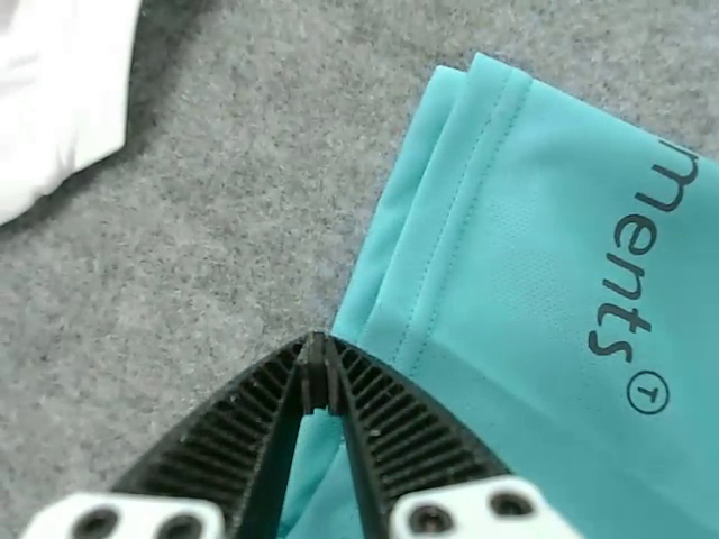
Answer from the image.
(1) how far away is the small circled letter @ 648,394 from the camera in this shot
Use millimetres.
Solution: Estimated at 140 millimetres.
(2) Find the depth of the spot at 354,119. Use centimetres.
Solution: The spot at 354,119 sits about 15.9 centimetres away.
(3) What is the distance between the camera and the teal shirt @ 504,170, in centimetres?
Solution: The camera is 14.3 centimetres from the teal shirt @ 504,170.
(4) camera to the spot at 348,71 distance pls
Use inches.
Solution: The depth is 6.3 inches.
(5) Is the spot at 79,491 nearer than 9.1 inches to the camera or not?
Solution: Yep
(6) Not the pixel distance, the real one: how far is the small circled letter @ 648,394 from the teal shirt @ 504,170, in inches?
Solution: 2.9 inches
